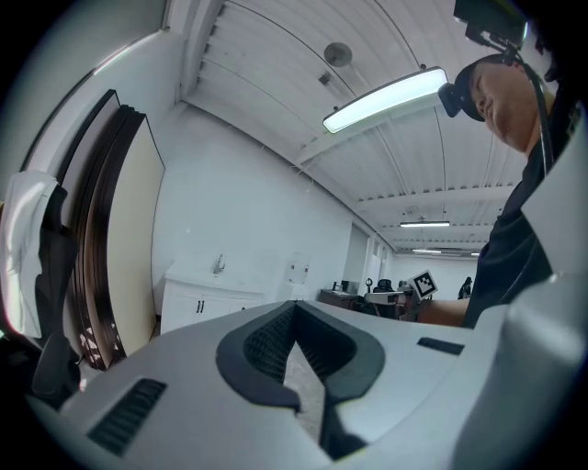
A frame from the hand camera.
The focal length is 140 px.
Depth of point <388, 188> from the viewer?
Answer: Around 8 feet.
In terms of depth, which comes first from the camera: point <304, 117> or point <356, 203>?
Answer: Point <304, 117> is the nearer one.
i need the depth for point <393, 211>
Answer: The depth is 11 feet.
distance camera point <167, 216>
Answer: Roughly 4 feet.
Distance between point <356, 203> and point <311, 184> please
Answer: I get 5 feet.
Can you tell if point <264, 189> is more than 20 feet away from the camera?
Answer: no
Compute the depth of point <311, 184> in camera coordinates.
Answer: 9 feet.
